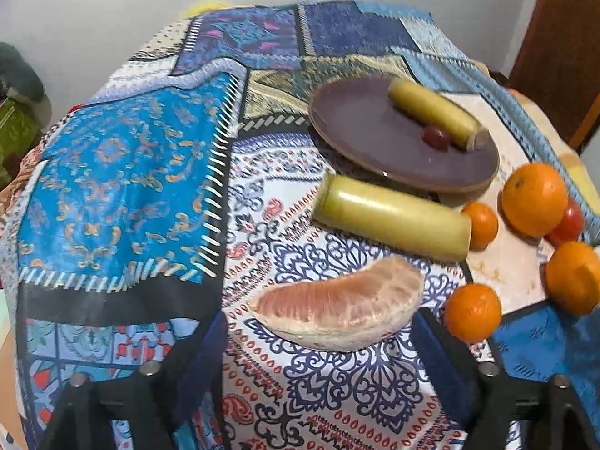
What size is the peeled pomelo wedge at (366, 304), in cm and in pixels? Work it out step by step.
Real size ~ 8.8 cm
Endpoints: (269, 329), (423, 290)
Apparent size = sqrt((423 - 269)**2 + (329 - 290)**2) = 159 px
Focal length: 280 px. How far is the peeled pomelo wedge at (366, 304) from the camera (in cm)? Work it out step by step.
Depth = focal length * real size / apparent size = 280 * 8.8 / 159 = 15.5 cm
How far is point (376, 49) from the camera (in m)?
0.375
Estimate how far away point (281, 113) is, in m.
0.260
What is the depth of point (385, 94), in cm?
28.3
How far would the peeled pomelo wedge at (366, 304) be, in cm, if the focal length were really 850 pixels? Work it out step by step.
Depth = focal length * real size / apparent size = 850 * 8.8 / 159 = 47.0 cm
